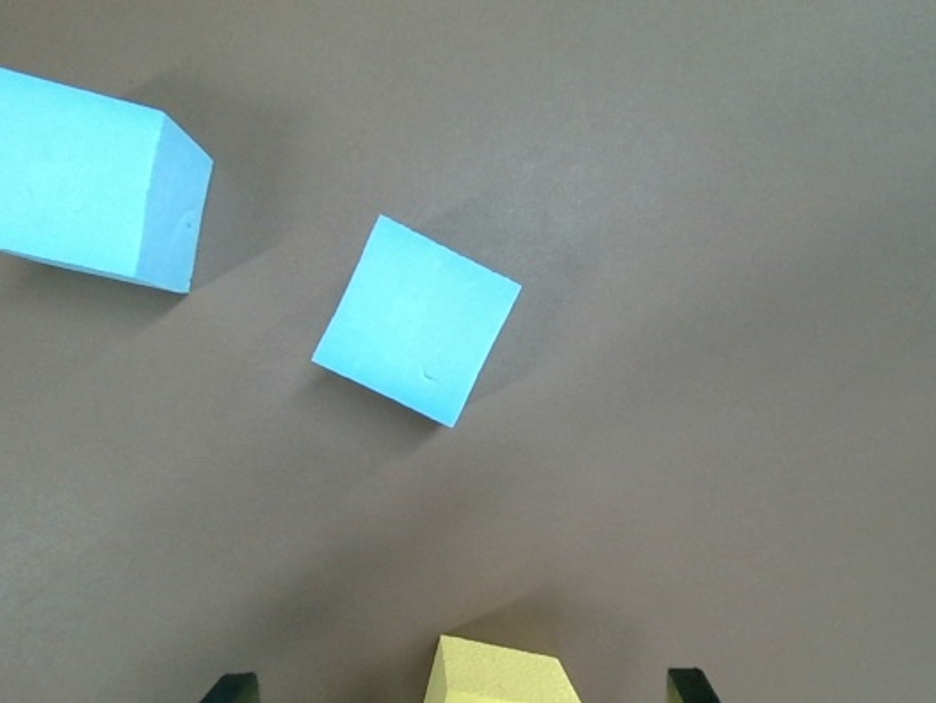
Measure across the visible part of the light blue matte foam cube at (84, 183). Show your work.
Physical size ≈ 6.1 cm
Opposite edges: (66, 265), (105, 97)
Size in pixels = sqrt((105 - 66)^2 + (265 - 97)^2) = 172 px
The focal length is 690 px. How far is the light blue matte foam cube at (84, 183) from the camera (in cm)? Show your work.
Distance from the camera = focal length * physical size / size in pixels = 690 * 6.1 / 172 = 24.5 cm
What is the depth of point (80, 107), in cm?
23.8
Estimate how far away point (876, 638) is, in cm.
36.2
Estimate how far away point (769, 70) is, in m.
0.325
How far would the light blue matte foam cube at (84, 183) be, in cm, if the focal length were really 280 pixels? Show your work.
Distance from the camera = focal length * physical size / size in pixels = 280 * 6.1 / 172 = 9.9 cm
